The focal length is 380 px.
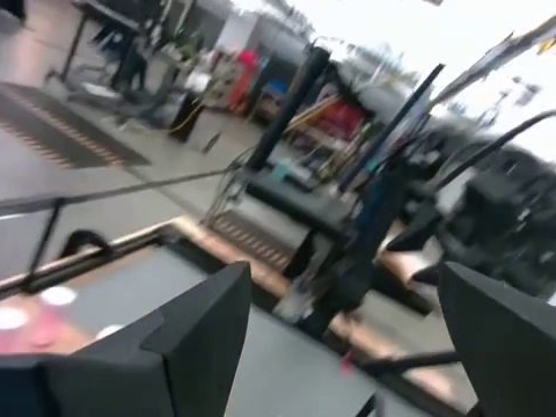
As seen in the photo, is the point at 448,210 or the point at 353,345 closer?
the point at 448,210

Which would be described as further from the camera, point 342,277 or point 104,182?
point 104,182

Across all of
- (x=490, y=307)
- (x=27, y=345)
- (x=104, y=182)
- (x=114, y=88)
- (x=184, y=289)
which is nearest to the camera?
(x=490, y=307)

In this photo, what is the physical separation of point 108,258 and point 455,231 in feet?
1.76

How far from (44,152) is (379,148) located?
2.57 metres

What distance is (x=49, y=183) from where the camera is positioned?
8.109 ft

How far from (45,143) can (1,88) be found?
94.8 cm

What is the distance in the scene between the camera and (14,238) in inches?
76.28

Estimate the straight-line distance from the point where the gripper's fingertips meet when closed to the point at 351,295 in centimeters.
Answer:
61.6

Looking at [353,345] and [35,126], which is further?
[35,126]

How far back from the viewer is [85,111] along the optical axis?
12.527 ft

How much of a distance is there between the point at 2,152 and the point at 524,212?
2.96 meters

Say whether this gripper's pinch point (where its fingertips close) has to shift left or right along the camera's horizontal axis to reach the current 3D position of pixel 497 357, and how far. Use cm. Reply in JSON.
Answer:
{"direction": "right", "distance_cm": 2.6}

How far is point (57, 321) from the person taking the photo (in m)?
0.41

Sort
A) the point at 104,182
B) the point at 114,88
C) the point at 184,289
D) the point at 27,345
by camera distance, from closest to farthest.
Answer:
the point at 27,345, the point at 184,289, the point at 104,182, the point at 114,88

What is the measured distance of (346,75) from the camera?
1.08m

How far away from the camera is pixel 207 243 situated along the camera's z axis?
85.4cm

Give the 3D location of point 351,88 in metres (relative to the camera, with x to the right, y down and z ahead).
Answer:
(0.225, -0.363, 1.120)

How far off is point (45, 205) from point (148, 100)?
2549 millimetres

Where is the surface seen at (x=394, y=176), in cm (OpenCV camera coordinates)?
(21.6, -5.9, 67.8)

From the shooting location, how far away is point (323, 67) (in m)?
1.03

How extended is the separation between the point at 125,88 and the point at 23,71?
918 mm

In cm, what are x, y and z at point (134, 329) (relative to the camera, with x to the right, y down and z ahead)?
(-2.5, 2.2, 6.9)

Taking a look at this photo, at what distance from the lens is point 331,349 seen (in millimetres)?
698

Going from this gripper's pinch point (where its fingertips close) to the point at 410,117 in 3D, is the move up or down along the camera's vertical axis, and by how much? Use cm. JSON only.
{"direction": "up", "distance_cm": 26.6}

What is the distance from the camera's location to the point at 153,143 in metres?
3.99

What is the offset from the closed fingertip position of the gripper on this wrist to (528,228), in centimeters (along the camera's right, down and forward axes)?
(25.4, 0.2, 27.6)
